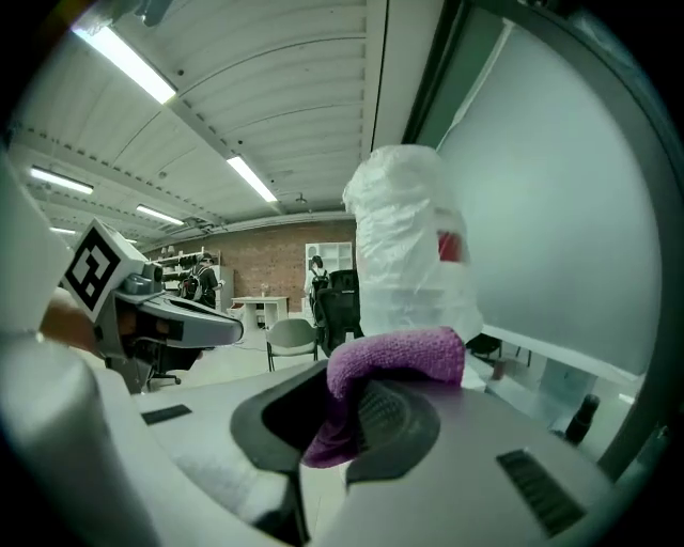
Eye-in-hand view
From the look of it, the bottle at (412, 251) is 0.8 feet from the camera.
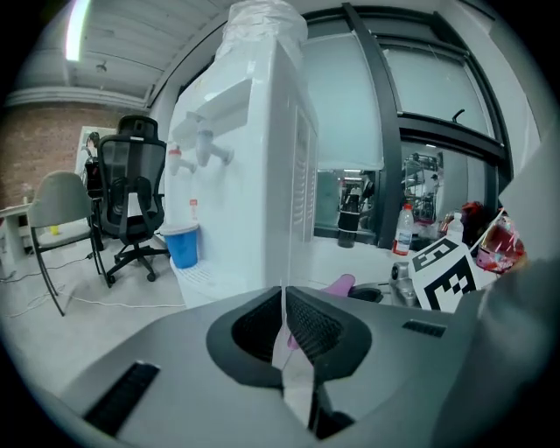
From the look of it, the taps at (199, 150) are 0.5 feet from the camera.
